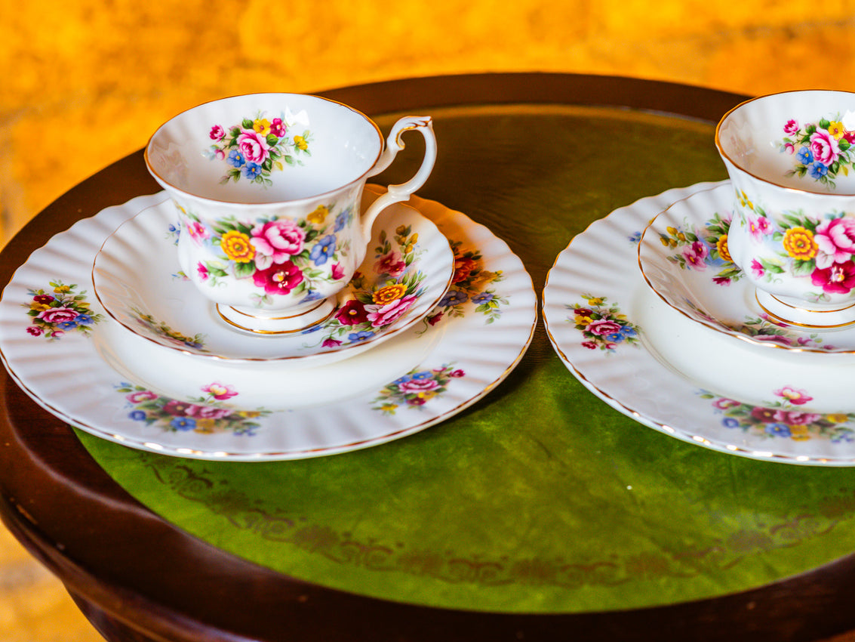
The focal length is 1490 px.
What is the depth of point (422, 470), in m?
0.519
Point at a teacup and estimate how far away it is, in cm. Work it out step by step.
Pixel: (277, 201)
Edges: (186, 273), (412, 115)
Span in pixels = sqrt((412 - 186)^2 + (273 - 115)^2) = 276 px
Physical span: about 10.4 cm
Distance = focal length * physical span / span in pixels = 1490 * 10.4 / 276 = 56.1 cm
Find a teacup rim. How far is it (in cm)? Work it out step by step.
Pixel: (269, 202)
Edges: (144, 158), (384, 146)
Span in pixels = sqrt((384 - 144)^2 + (158 - 146)^2) = 240 px
Physical span: about 9.1 cm
Distance = focal length * physical span / span in pixels = 1490 * 9.1 / 240 = 56.5 cm
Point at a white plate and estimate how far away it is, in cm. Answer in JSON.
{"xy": [808, 388], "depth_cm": 53.8}
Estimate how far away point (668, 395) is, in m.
0.523
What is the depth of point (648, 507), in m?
0.506
